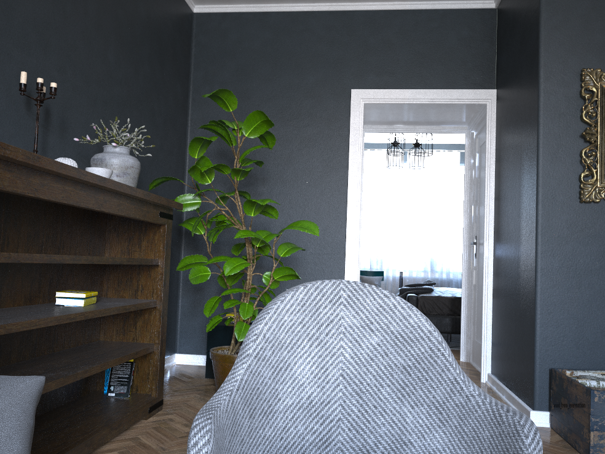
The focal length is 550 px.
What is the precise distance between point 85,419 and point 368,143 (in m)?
7.39

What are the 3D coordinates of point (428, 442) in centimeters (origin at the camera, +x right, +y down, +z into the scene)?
(27, 47, 118)

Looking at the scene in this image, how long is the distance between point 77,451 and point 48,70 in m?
1.74

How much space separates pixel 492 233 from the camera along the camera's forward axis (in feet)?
13.8

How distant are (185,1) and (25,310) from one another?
3138mm

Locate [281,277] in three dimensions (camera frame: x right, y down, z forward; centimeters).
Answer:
(-13, 31, 327)

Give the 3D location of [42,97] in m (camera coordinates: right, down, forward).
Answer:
(-1.14, -0.57, 2.40)

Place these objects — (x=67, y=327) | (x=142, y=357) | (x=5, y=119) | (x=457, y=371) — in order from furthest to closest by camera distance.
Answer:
(x=142, y=357) > (x=67, y=327) > (x=5, y=119) > (x=457, y=371)

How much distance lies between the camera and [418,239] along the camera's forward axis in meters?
8.74

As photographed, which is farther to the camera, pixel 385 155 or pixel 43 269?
pixel 385 155

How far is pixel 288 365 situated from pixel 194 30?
409 centimetres

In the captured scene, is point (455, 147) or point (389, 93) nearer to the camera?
point (389, 93)

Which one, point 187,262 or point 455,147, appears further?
point 455,147

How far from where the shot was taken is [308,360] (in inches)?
48.1

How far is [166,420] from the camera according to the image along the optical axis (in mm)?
2857

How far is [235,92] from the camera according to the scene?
4574mm

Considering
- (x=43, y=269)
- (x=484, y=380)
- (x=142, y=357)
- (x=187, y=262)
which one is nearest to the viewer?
(x=43, y=269)

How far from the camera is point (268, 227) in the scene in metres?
4.46

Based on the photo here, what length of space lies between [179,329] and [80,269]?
1721mm

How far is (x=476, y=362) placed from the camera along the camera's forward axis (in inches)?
188

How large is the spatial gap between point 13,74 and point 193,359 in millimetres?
2706

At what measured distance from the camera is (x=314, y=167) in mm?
4449

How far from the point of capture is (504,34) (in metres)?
4.08
